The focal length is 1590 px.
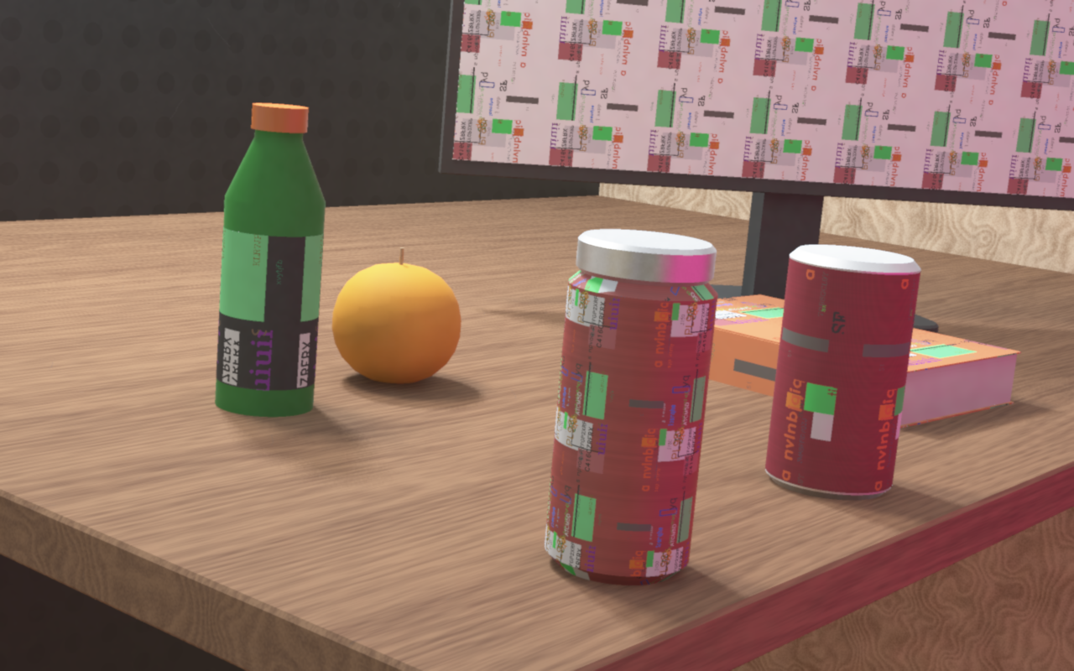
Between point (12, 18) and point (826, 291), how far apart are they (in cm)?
95.9

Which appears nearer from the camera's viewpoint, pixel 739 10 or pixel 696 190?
pixel 739 10

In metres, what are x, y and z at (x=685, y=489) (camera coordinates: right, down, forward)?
(0.061, 0.063, 0.651)

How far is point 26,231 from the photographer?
1.450m

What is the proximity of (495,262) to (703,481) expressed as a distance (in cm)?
71.1

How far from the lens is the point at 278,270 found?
85.5 cm

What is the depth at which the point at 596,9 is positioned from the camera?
125.0cm

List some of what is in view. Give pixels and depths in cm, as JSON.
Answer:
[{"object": "bottle", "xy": [271, 272], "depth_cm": 85.5}, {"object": "jar", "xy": [631, 406], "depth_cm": 63.3}]

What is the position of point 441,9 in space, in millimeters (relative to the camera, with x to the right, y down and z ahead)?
(-114, -389, 1899)

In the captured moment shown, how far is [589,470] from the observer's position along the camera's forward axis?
0.642 metres

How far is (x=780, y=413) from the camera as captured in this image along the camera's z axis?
81.5 centimetres

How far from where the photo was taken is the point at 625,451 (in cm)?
63.6

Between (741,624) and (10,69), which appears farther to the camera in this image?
(10,69)

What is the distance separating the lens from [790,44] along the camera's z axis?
130.0 cm

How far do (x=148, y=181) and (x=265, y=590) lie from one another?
107.3 centimetres

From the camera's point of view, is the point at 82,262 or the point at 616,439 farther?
the point at 82,262

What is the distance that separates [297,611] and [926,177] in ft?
2.967

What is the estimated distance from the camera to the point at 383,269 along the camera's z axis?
3.139 feet
